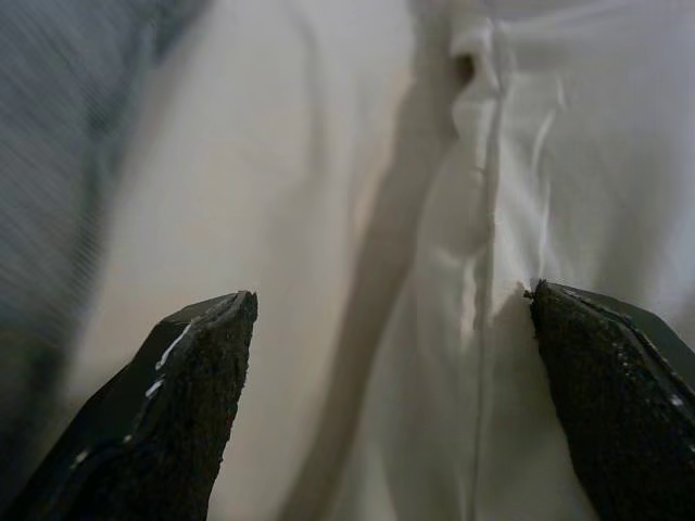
Between the spot at pixel (x=463, y=483) and the spot at pixel (x=673, y=364), the lens is nearest to the spot at pixel (x=673, y=364).
Given the spot at pixel (x=375, y=21) and the spot at pixel (x=477, y=240), the farther one from the lens is the spot at pixel (x=375, y=21).
Measured point to point, the spot at pixel (x=366, y=125) and the spot at pixel (x=673, y=364) are 7.9 in apart.
